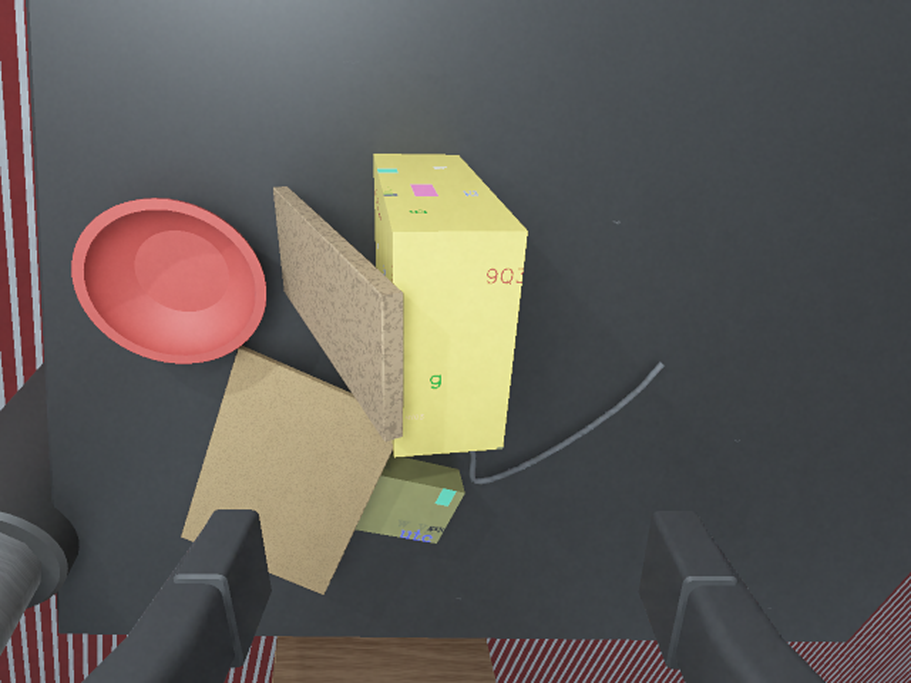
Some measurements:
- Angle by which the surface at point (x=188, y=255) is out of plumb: 90 degrees
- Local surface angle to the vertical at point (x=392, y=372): 72 degrees
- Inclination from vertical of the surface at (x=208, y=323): 51 degrees
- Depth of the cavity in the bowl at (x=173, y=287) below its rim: 1.8 centimeters
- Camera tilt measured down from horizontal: 59 degrees
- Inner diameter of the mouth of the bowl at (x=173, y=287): 7.4 centimeters
